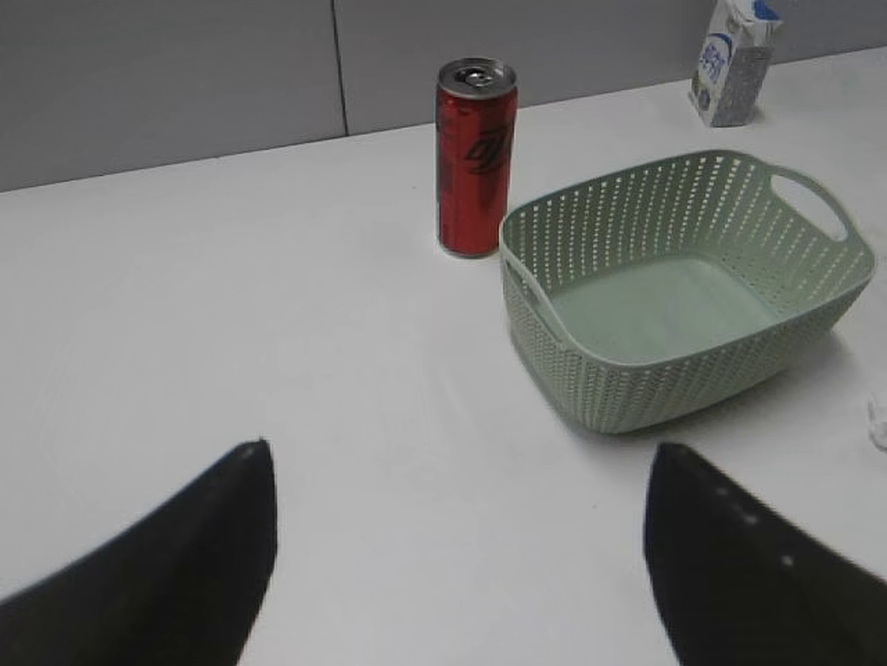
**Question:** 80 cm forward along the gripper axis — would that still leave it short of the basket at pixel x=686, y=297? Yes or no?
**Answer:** No.

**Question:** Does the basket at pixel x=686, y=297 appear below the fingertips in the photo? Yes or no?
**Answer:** No.

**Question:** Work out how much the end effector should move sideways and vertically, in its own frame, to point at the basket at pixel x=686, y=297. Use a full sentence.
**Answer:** The alignment correction needed for the basket at pixel x=686, y=297 in the gripper's own frame is 6.9 in to the right and 3.8 in down.

